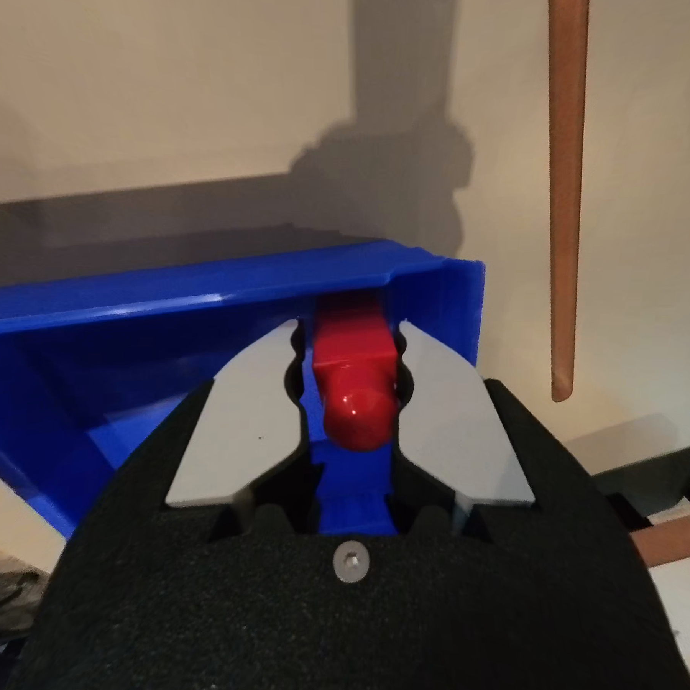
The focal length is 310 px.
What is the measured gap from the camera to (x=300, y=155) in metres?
0.176

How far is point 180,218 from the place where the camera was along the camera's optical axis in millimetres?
187

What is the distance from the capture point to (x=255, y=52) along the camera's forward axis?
0.153m

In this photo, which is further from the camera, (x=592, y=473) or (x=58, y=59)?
(x=592, y=473)

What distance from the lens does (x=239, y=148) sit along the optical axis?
0.172 metres

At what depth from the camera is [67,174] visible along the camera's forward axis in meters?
0.172

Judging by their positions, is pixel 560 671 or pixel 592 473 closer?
pixel 560 671

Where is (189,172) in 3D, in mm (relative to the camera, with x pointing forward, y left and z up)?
(176, 86, 96)

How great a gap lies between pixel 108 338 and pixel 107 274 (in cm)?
4.8

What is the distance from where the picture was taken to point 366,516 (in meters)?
0.243

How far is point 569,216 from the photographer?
0.206 metres

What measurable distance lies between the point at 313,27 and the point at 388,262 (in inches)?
4.90

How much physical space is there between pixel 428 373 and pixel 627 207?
0.225 metres

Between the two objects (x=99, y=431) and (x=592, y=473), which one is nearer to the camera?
(x=99, y=431)

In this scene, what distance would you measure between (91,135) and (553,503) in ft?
0.801

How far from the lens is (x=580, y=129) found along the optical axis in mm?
181

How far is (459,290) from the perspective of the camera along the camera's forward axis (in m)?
0.124

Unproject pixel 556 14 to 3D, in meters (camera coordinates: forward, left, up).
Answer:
(0.154, -0.107, 0.166)

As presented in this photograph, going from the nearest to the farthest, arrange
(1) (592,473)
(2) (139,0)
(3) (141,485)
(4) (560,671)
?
(4) (560,671)
(3) (141,485)
(2) (139,0)
(1) (592,473)

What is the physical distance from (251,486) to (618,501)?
60.7 cm

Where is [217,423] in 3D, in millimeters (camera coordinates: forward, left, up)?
(78, 32, -20)

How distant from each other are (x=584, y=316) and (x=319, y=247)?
220mm

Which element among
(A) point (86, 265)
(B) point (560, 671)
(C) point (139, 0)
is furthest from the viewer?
(A) point (86, 265)
